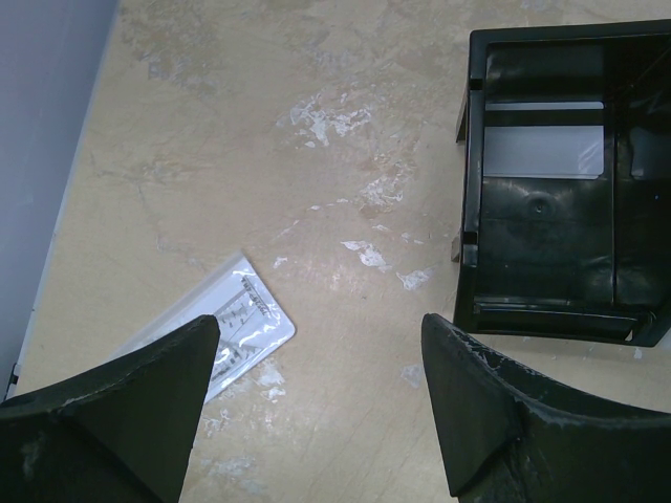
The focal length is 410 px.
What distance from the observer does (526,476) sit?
0.07m

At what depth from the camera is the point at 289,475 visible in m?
0.31

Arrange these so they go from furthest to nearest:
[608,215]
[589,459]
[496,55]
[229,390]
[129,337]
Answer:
[129,337], [229,390], [608,215], [496,55], [589,459]

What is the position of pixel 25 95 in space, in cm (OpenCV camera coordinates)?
(-27.5, -13.9, 35.2)

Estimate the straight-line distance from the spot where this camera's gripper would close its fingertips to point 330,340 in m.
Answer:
0.17

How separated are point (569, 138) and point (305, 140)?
0.20 metres

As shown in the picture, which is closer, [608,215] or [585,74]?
[585,74]

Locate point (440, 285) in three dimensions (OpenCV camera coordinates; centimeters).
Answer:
(7.4, 2.3, 30.2)

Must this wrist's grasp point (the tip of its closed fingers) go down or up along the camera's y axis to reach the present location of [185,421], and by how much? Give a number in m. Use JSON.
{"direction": "down", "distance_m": 0.022}

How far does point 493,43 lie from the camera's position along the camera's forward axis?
23.3 centimetres

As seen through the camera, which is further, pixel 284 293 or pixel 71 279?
pixel 71 279

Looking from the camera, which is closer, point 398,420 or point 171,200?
point 398,420

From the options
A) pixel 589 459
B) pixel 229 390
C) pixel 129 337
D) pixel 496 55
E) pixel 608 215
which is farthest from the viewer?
pixel 129 337

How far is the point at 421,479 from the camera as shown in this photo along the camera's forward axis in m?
0.29

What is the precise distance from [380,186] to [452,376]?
22.7 cm

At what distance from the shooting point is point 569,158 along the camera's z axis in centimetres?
28.9

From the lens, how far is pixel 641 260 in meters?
0.25

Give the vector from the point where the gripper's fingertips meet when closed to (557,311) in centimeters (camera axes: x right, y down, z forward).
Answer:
(13.8, 0.9, 9.5)

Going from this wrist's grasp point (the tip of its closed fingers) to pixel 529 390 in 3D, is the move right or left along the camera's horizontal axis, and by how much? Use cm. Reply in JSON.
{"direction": "right", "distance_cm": 4.5}

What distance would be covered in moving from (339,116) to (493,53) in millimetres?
129

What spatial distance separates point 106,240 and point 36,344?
0.12 metres

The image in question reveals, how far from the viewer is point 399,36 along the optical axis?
32.8 cm

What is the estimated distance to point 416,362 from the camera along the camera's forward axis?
0.30m

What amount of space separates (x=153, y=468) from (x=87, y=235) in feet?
1.10

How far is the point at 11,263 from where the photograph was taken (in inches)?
14.62

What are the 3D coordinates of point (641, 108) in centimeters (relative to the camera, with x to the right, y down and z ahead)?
(19.0, -9.3, 25.5)

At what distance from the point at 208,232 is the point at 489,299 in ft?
0.75
